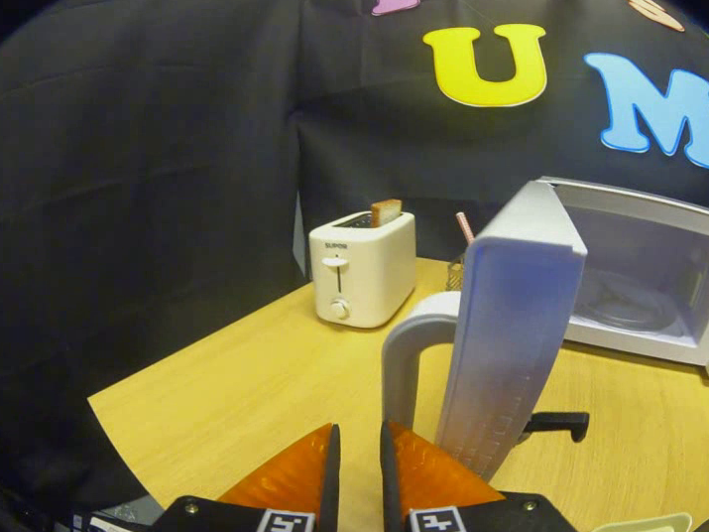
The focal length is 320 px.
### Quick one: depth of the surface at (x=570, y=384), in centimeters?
Depth: 29.6 cm.

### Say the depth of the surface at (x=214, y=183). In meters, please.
It's about 0.742 m away.

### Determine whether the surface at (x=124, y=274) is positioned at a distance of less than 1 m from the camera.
yep

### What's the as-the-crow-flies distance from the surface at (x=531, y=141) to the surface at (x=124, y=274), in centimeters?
I'd say 96.3 cm.

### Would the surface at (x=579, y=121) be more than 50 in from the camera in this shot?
nope

